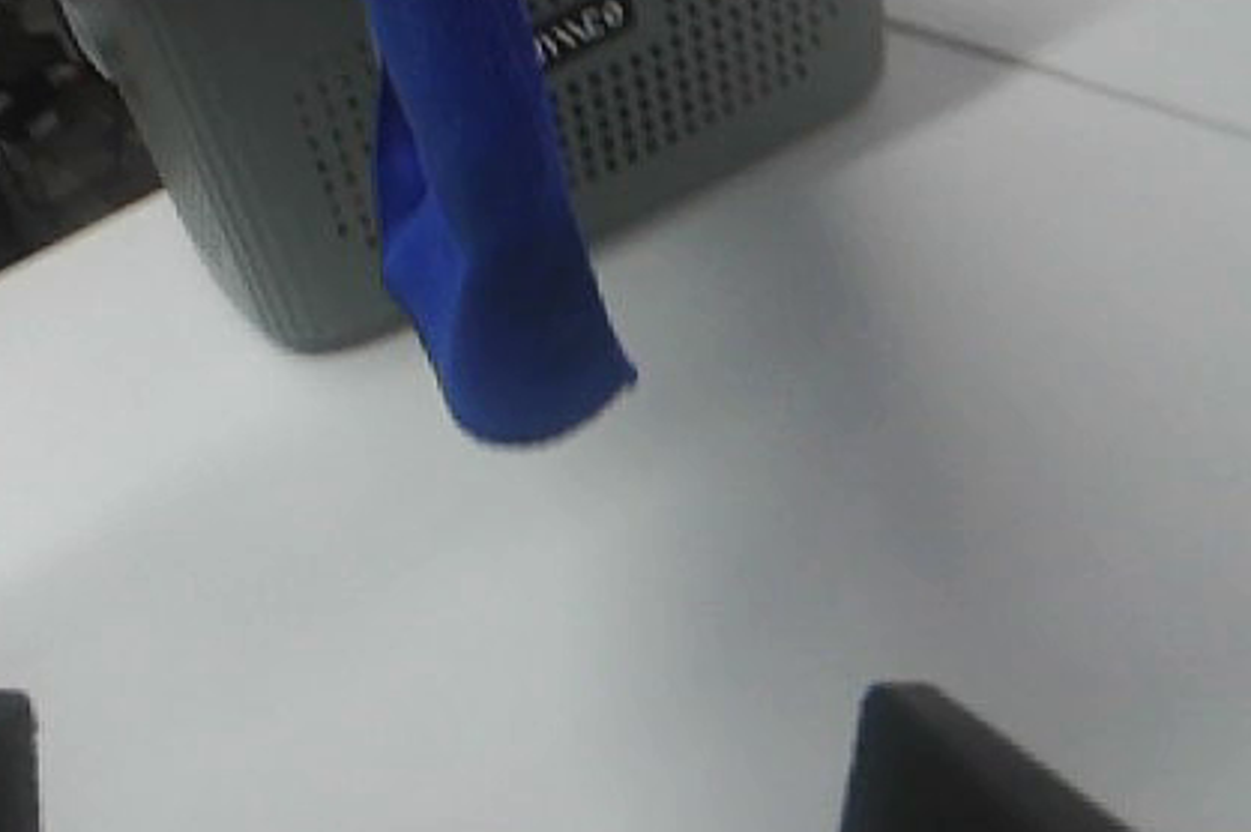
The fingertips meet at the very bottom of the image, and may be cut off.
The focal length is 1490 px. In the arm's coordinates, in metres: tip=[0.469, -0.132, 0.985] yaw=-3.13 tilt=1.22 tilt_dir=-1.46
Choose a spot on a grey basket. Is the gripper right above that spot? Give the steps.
Grey basket: pixel (677, 40)
Spot straight below the gripper: below the image
Offset right in the image ~ 0.052 m
Offset up in the image ~ 0.409 m
Image right, in the arm's axes = (cos(yaw), sin(yaw)) = (cos(-3.13), sin(-3.13)) = (-1.000, -0.012)
Image up, in the arm's axes = (-sin(yaw), cos(yaw)) = (0.012, -1.000)
Move = offset right * image right + offset up * image up = 0.052 * (-1.000, -0.012) + 0.409 * (0.012, -1.000) = (-0.047, -0.410) m
Goal = tip + move = (0.469, -0.132) + (-0.047, -0.410) = (0.422, -0.542) m
Length of the move = sqrt((-0.047)**2 + (-0.410)**2) = 0.413 m
Lined up (within 0.02 m)? 0.413 >= 0.02, so no
